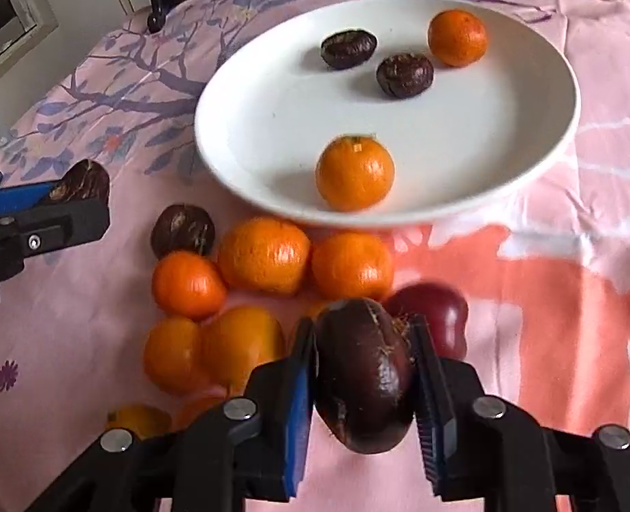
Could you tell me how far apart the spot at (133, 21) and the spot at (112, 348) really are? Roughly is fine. About 57 cm.
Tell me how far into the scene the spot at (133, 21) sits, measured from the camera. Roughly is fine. The camera is 55 cm from the spot at (133, 21).
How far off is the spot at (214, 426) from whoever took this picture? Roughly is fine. It's roughly 7 cm from the lens.
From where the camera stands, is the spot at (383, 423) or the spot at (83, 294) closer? That's the spot at (383, 423).
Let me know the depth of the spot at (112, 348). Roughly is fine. 22 cm or so.
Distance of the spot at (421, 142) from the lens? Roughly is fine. Roughly 24 cm from the viewpoint.
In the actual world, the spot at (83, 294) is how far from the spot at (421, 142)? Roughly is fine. About 24 cm apart.
